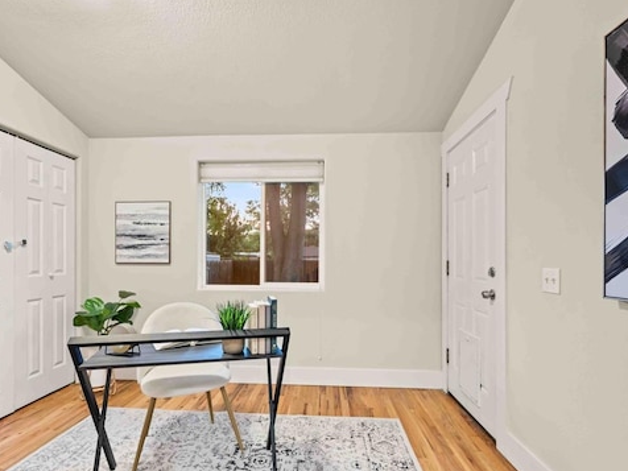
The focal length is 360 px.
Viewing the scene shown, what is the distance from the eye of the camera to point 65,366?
3.12m

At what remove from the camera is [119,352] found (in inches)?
67.7

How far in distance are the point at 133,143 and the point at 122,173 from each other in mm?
313

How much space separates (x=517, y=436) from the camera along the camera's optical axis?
6.50 ft

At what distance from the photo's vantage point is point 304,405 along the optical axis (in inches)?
109

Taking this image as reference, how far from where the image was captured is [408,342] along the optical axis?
3248 millimetres

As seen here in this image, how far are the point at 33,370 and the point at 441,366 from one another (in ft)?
11.1

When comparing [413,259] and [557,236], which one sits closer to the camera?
[557,236]

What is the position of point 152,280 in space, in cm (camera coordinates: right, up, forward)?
(-155, -43, 340)

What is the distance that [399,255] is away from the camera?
330cm

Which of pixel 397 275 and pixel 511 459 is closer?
pixel 511 459

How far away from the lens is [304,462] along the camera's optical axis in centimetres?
195

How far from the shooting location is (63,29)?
237 cm

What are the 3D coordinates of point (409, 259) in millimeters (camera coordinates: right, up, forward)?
(858, -220, 3291)

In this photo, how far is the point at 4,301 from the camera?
2.54 meters

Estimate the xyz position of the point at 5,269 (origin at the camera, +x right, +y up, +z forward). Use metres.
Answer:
(-2.25, -0.25, 2.56)

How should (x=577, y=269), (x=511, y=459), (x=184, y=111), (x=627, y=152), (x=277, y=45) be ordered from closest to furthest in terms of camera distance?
(x=627, y=152)
(x=577, y=269)
(x=511, y=459)
(x=277, y=45)
(x=184, y=111)

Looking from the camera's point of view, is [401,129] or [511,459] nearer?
[511,459]

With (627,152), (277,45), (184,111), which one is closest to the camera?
(627,152)

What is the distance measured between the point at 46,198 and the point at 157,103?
1.22 m

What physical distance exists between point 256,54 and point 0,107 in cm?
184

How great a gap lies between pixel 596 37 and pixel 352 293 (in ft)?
7.72

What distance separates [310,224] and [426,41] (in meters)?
1.75
